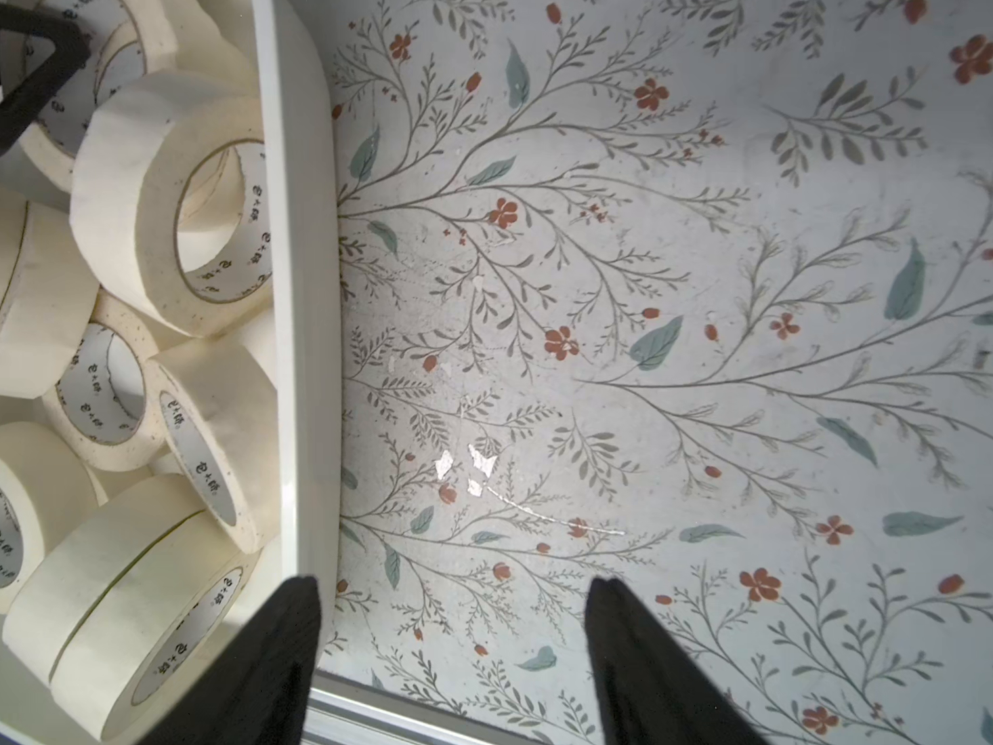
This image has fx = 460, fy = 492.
The distance separating the tape roll at (5, 481) from the fingertips is 35.1 centimeters.
